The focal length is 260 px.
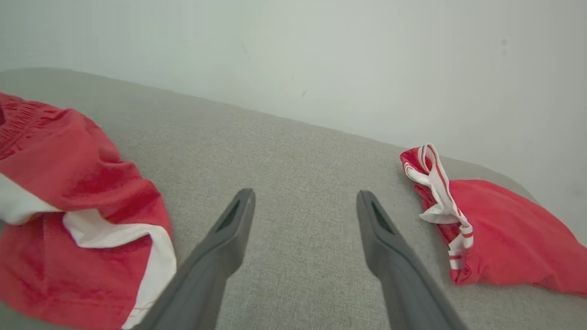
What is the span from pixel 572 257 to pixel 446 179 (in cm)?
15.4

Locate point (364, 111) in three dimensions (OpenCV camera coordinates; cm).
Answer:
(17.2, -13.3, 63.9)

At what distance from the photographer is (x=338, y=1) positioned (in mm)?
547

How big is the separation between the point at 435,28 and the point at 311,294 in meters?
0.577

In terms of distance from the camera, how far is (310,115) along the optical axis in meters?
0.671

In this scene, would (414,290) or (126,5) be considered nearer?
(414,290)

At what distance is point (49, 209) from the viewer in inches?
7.32

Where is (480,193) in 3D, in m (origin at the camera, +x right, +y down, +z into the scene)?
(0.220, 0.033, 0.289)

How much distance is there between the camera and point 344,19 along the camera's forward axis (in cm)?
55.9

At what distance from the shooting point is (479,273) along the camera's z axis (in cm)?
20.9

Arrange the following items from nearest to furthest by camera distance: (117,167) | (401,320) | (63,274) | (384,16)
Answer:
1. (401,320)
2. (63,274)
3. (117,167)
4. (384,16)

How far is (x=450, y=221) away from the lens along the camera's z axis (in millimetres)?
262

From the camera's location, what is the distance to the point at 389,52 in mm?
569

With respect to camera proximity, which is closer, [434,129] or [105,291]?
[105,291]

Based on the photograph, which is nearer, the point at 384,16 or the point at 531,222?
the point at 531,222

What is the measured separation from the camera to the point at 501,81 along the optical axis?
0.544 metres

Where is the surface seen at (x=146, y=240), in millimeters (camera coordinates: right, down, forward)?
(-123, 63, 218)

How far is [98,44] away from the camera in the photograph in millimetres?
706

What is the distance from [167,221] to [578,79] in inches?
31.81

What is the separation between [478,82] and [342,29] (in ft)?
1.054

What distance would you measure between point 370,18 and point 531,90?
389mm

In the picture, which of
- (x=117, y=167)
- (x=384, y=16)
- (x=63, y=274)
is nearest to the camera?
(x=63, y=274)

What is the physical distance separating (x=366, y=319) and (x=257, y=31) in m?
0.609
